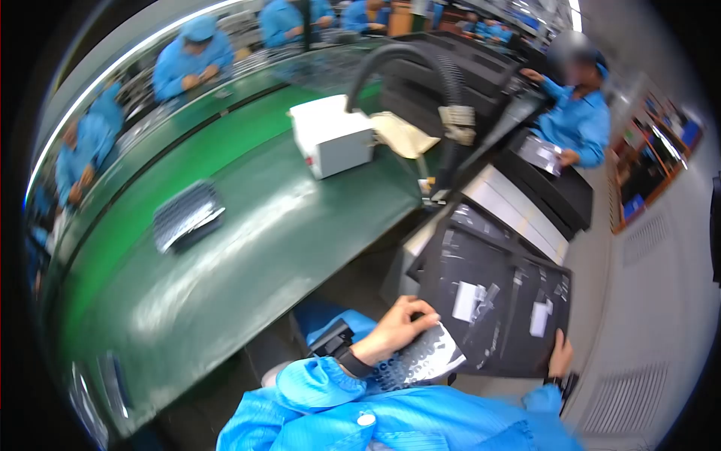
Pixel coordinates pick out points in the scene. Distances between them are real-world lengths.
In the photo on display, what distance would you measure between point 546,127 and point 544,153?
18.36 inches

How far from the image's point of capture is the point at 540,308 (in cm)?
42.0

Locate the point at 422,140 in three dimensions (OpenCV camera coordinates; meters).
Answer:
(0.119, -0.234, 0.568)

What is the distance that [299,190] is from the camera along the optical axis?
1.512 feet

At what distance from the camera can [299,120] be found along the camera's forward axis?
17.36 inches

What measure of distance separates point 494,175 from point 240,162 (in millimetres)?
787

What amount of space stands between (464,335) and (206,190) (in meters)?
0.602

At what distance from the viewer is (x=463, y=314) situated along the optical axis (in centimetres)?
40.3

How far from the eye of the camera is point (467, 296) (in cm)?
41.7

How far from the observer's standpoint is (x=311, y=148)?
0.437 metres

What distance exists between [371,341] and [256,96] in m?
0.822

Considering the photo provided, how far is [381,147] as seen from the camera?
52.3 centimetres

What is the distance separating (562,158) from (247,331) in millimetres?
1047

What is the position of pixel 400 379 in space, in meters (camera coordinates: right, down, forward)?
(0.038, 0.246, 0.321)

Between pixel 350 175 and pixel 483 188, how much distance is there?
1.446ft

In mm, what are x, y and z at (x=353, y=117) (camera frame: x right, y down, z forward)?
(-50, -235, 443)

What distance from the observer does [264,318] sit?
0.333 metres

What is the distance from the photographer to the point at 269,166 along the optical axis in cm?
47.1
